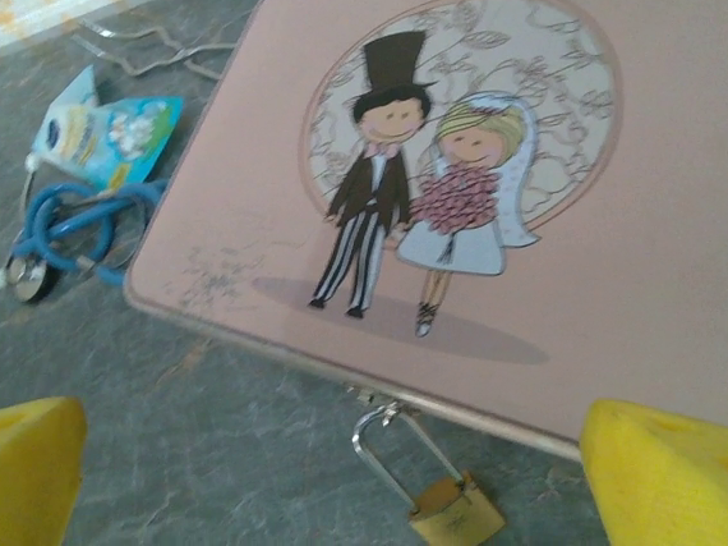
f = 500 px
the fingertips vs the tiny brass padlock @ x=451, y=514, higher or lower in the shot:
higher
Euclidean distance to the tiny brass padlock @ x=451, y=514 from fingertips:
4.9 inches
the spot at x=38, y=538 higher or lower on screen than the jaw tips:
lower
